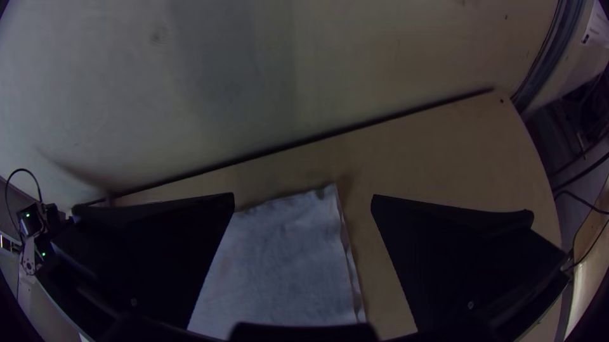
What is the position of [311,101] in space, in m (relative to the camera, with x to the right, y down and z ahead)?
(0.008, -0.044, 0.218)

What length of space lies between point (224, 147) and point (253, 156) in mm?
40

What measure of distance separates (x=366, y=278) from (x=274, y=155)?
0.17 m

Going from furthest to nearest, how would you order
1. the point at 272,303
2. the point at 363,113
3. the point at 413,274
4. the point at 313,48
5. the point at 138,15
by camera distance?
the point at 363,113 → the point at 272,303 → the point at 313,48 → the point at 138,15 → the point at 413,274

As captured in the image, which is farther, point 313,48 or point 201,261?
point 313,48

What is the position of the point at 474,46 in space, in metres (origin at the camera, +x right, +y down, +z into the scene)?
(0.190, -0.109, 0.167)

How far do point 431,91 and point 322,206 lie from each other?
0.615 feet

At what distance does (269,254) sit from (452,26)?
297 mm

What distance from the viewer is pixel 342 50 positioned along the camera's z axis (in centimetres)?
17.0

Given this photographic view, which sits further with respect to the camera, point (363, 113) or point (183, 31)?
point (363, 113)

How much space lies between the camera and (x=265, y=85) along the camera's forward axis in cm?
19.1

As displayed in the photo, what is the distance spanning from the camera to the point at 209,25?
128 millimetres

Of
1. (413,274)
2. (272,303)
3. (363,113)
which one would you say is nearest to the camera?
(413,274)

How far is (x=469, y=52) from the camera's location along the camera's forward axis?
17.6cm

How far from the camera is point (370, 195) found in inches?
8.42

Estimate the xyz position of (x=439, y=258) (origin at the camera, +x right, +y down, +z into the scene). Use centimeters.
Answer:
(4.3, 3.6, 5.2)

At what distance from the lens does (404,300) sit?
0.514 ft

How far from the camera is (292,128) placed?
252 millimetres

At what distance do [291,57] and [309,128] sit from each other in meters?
0.10

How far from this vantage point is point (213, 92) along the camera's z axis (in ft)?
0.61

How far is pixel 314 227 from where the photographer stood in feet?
0.69

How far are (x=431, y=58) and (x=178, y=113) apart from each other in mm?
266

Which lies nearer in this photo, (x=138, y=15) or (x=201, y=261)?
(x=201, y=261)
